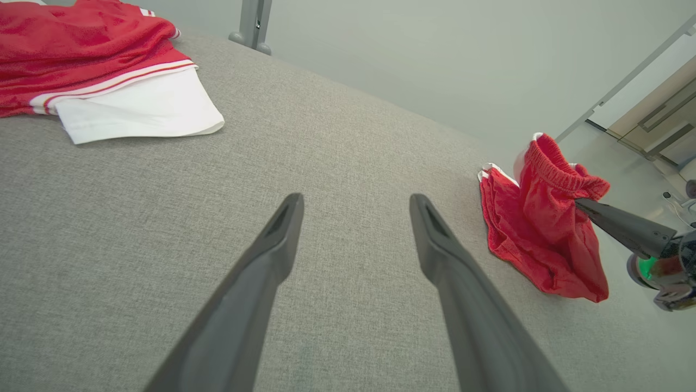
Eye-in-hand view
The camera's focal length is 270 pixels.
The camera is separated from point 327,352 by 188 millimeters.
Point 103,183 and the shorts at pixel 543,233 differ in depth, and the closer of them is point 103,183.
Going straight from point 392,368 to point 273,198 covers 165 millimeters.
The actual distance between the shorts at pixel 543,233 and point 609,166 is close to 2884 millimeters.
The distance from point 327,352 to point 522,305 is 217 millimeters.
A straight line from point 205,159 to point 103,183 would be 72 millimeters long.
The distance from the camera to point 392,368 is 199 millimeters.
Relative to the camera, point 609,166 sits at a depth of 2237 millimeters.
